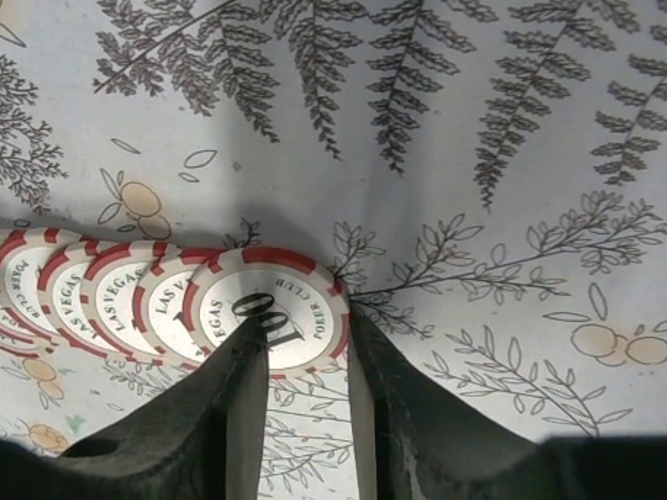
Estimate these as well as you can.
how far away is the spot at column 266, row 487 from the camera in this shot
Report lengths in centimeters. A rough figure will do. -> Depth: 21 cm.
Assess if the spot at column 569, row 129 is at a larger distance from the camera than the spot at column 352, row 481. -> Nope.
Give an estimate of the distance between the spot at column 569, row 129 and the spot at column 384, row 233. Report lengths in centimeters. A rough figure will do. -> 4 cm
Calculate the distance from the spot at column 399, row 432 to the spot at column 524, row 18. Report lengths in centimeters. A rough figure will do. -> My estimate is 7 cm.
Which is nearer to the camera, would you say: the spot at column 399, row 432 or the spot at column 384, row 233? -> It looks like the spot at column 399, row 432 is nearer.
